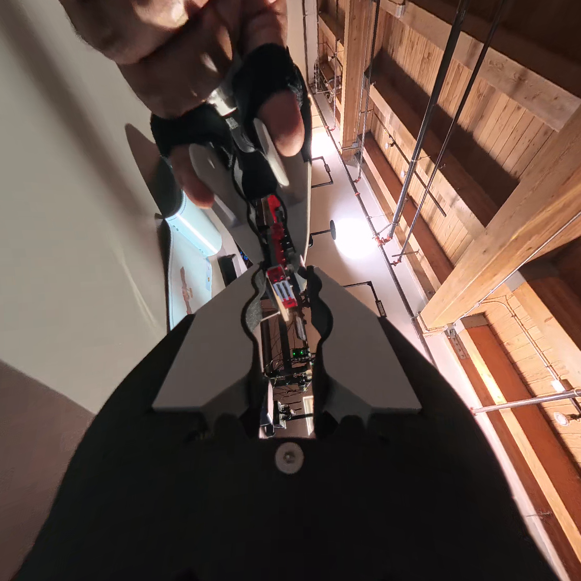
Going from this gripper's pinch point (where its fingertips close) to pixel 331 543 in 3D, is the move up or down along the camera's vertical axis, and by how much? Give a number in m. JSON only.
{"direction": "down", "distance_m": 0.056}

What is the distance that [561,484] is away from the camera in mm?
2493

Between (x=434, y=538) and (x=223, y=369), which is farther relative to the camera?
(x=223, y=369)

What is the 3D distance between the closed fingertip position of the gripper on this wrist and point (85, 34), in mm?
125

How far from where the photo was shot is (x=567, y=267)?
226.9 cm

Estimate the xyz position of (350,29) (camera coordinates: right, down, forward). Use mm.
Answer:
(1088, -4705, 4394)

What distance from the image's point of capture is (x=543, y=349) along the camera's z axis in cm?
266.2

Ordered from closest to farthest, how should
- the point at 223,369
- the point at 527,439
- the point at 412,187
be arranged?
the point at 223,369
the point at 527,439
the point at 412,187

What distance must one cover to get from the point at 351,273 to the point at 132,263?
4682 mm

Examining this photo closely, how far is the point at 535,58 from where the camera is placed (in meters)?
2.05

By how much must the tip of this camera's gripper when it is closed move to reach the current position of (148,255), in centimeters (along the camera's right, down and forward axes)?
(-14.9, -2.2, 10.5)

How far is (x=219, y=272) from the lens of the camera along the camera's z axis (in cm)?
48.4

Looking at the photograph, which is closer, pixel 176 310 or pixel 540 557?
pixel 540 557

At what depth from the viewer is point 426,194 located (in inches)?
124.82

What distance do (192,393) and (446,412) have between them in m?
0.07

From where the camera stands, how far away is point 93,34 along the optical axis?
0.09 meters

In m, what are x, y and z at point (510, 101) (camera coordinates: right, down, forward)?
(2.241, -1.923, 2.481)

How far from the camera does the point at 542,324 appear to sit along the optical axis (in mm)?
2299

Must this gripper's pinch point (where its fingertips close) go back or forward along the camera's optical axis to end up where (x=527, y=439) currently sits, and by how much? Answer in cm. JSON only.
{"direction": "forward", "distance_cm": 254.8}

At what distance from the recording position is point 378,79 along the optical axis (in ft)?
15.46

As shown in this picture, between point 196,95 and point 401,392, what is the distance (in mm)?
146

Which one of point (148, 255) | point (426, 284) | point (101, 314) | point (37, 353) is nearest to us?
point (37, 353)

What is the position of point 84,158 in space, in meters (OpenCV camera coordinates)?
(-0.166, -0.106, 0.197)

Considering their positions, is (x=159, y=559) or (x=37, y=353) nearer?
(x=159, y=559)

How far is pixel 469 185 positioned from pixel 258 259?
396.1cm

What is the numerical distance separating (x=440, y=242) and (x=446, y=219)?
42.7cm

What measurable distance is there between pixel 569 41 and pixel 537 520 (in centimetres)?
462.2
